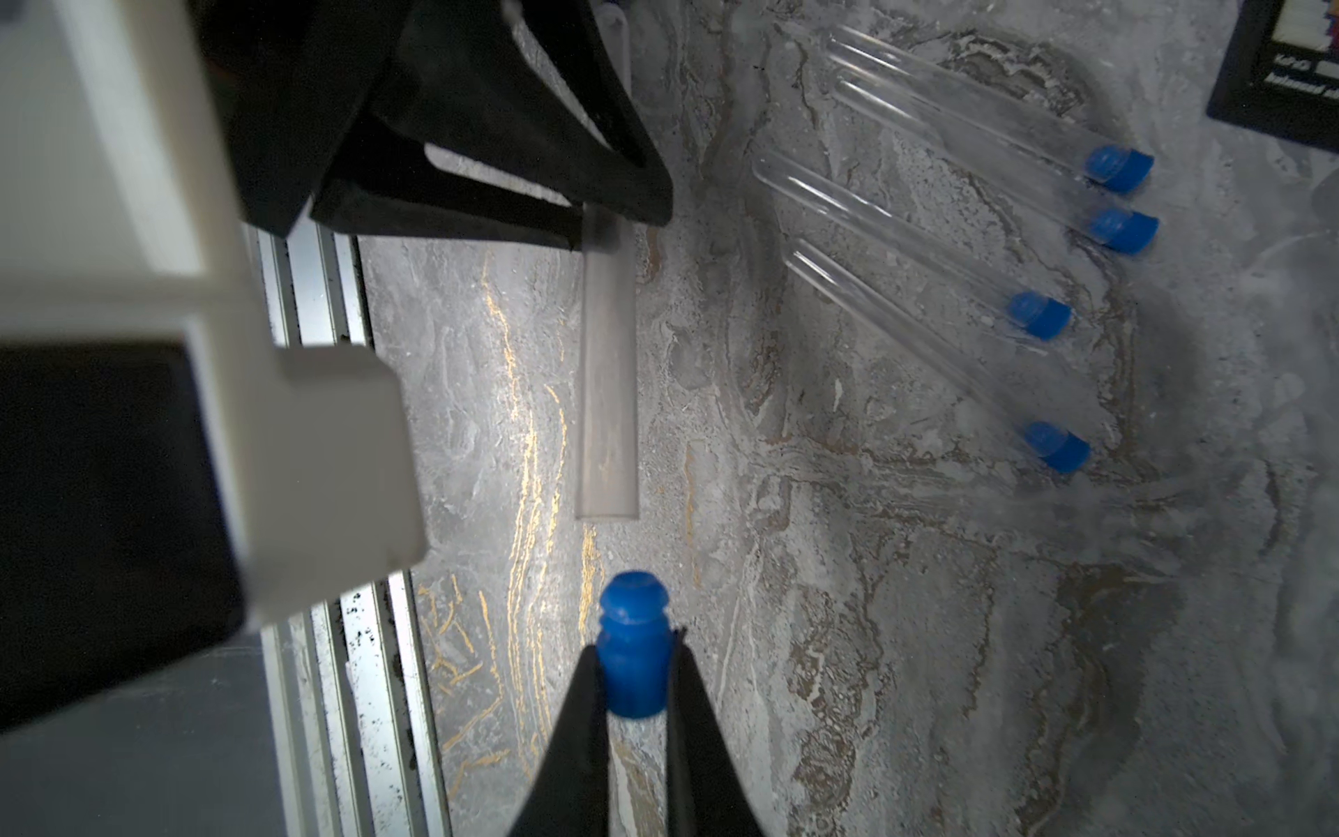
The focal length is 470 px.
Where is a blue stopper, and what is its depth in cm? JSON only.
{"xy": [634, 652], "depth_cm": 8.5}
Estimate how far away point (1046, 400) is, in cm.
22.4
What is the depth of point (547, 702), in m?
0.239
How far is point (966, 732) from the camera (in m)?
0.218
